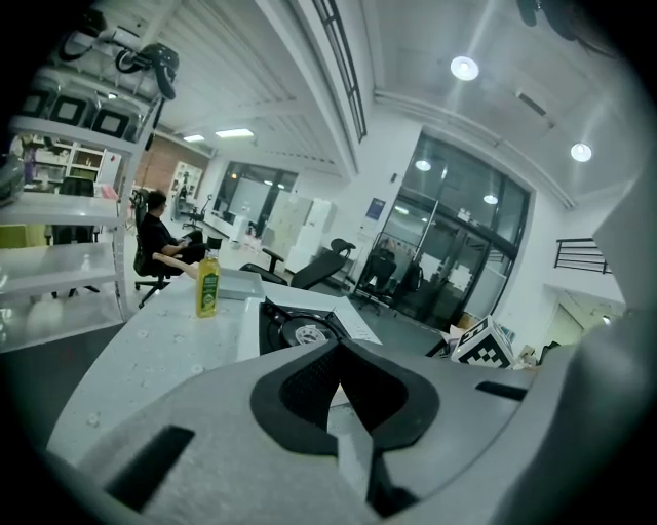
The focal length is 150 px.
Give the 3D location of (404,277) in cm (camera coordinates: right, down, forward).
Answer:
(155.9, 30.8, 327.4)

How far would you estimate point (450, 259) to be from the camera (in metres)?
3.087

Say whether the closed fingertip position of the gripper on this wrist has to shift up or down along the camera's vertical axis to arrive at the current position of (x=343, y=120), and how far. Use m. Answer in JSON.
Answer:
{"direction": "up", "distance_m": 2.080}

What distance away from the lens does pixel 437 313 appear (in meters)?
3.180

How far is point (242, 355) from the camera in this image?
20.4cm

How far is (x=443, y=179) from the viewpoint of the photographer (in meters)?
3.030

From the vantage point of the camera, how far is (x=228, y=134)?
2.234m

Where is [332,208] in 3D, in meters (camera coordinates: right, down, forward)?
(-0.055, -1.177, 3.212)

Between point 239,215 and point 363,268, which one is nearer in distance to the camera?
point 363,268

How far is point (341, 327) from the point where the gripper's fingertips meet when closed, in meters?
0.303

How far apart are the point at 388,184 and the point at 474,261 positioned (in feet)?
8.970

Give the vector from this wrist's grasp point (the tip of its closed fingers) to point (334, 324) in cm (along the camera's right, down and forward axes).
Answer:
(-0.9, 10.7, 28.0)

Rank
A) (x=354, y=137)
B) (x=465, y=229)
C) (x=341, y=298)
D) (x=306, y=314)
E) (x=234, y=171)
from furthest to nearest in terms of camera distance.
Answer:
(x=234, y=171) → (x=465, y=229) → (x=354, y=137) → (x=341, y=298) → (x=306, y=314)

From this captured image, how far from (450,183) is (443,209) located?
77.5 cm

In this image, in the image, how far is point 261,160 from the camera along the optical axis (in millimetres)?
4093

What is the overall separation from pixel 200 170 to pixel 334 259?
6134 mm

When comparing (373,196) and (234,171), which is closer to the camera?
(373,196)

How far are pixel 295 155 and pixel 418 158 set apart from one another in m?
3.127

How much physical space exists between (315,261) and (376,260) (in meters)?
1.483

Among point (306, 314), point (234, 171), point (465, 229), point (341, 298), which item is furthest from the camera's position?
point (234, 171)

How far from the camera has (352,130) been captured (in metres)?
2.018

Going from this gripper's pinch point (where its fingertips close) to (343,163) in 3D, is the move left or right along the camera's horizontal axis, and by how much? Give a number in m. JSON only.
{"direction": "right", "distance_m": 0.153}

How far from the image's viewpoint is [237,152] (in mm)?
4135

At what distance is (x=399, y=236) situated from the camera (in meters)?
3.284

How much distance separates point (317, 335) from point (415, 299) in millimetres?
3578

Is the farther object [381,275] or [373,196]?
[373,196]

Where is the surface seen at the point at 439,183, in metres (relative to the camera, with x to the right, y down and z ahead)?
(2.512, -1.932, 3.060)
